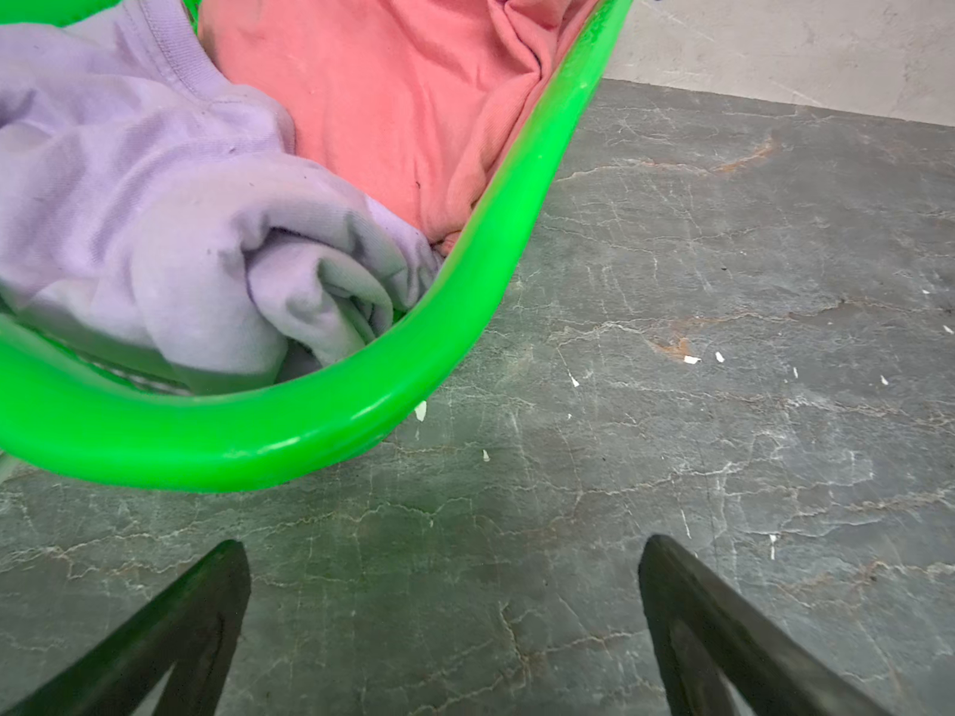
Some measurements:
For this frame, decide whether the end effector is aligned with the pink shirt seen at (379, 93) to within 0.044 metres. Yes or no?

No.

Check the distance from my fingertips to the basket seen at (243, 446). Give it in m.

0.056

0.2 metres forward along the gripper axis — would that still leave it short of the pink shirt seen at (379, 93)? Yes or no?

No.

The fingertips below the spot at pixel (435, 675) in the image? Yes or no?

No.

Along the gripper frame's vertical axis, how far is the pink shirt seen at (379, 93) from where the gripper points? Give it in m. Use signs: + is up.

0.102

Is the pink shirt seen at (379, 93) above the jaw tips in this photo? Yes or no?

Yes.

